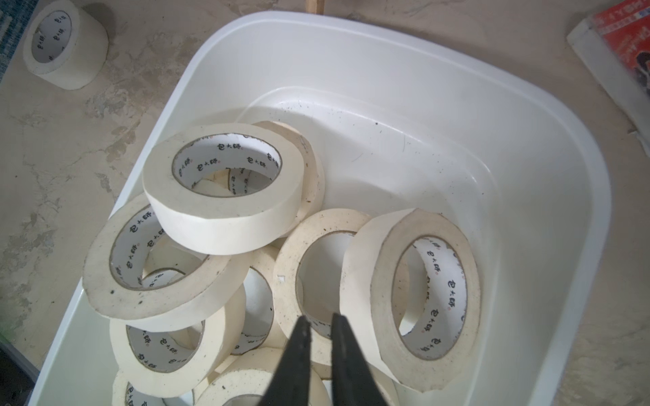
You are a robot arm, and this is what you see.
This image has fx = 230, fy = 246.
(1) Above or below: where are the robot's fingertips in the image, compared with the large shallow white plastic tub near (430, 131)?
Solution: below
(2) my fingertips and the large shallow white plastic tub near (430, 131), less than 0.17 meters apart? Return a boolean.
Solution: false
